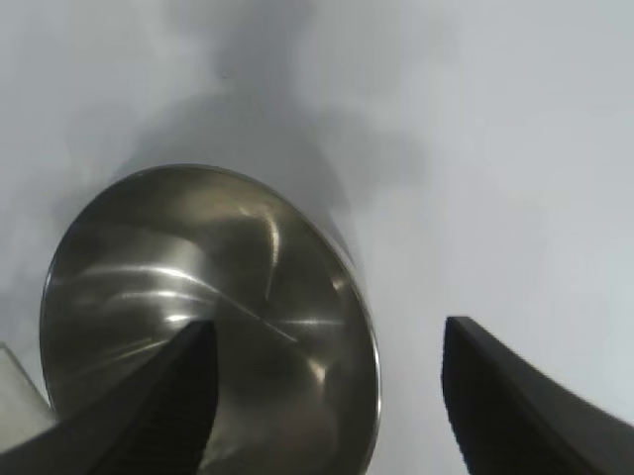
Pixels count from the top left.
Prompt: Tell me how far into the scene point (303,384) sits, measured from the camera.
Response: approximately 0.303 metres

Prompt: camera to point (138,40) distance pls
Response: approximately 0.347 metres

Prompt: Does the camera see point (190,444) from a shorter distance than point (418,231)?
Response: yes

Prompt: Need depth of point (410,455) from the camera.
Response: approximately 0.290 metres

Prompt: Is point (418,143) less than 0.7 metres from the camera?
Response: yes

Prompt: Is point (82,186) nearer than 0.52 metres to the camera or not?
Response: yes

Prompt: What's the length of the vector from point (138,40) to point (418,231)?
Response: approximately 0.228 metres

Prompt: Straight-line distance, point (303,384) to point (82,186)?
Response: approximately 0.205 metres

